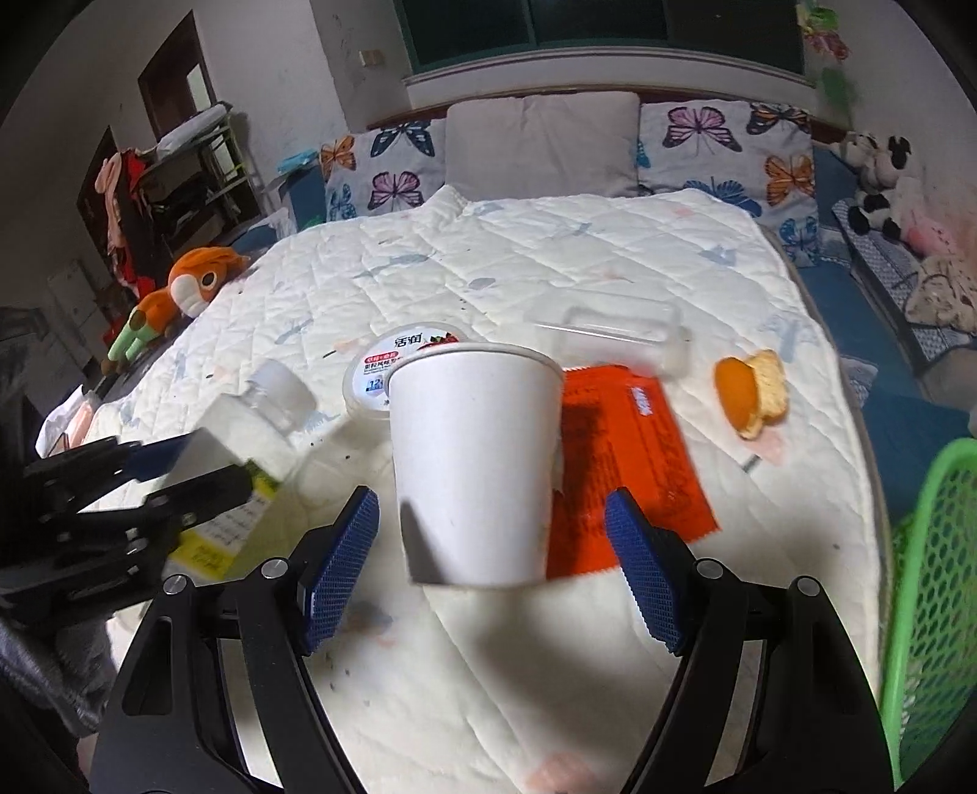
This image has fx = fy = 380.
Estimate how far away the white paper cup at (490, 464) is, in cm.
14.0
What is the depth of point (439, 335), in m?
0.25
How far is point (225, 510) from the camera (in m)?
0.12
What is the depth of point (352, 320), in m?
0.32
